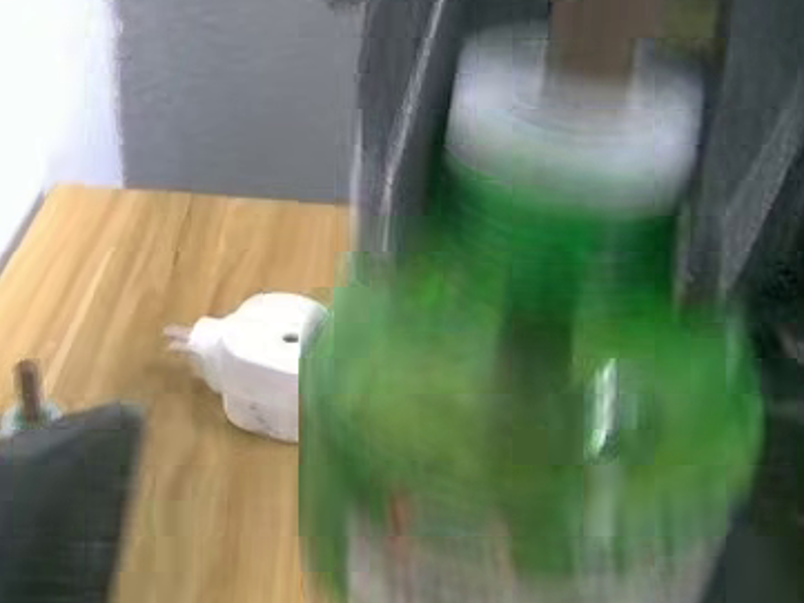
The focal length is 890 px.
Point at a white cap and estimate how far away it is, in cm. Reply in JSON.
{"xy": [580, 141], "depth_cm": 7.6}
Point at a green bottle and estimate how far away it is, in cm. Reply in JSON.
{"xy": [584, 530], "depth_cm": 8.9}
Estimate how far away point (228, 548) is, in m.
0.328
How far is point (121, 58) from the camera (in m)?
0.716
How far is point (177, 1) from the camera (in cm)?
69.3
